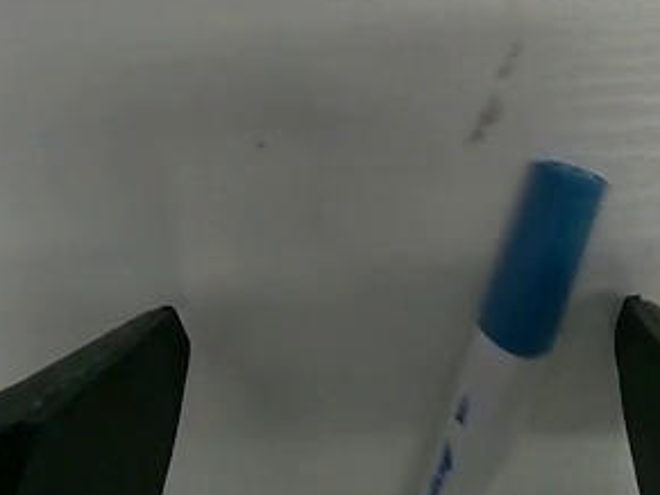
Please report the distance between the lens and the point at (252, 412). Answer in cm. 16.3 centimeters, roughly.
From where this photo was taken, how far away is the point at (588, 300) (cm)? Looks like 14.8 centimeters.
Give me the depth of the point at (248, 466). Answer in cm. Approximately 16.5 centimeters.
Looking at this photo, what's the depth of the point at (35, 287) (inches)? Maybe 6.4 inches.
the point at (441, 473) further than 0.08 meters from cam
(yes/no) Yes
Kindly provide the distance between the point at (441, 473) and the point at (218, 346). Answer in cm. 4.5 centimeters
